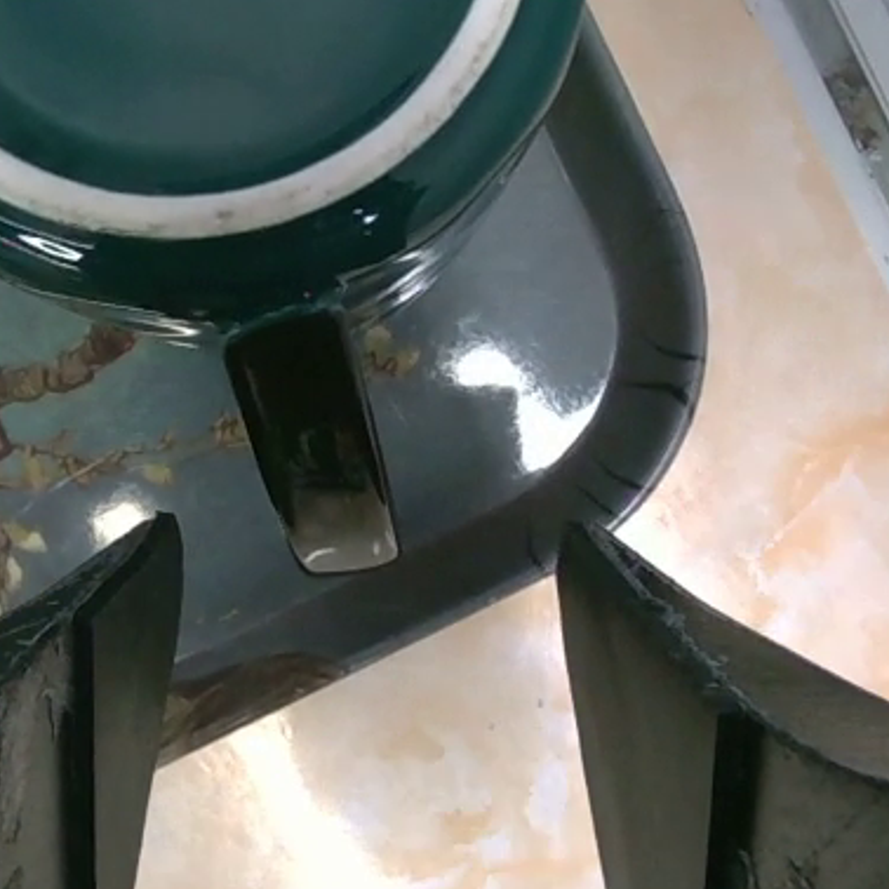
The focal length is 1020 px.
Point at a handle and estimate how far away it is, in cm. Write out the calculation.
Pixel: (290, 361)
Edge pixels: (259, 463), (373, 428)
Apparent size = sqrt((373 - 259)**2 + (463 - 428)**2) = 119 px
Actual size ~ 1.3 cm
Distance = focal length * actual size / apparent size = 1020 * 1.3 / 119 = 11.1 cm
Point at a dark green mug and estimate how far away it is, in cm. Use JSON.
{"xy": [179, 50], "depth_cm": 9.4}
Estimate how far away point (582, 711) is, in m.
0.133
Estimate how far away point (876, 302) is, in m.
0.187
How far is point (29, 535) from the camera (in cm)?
18.2
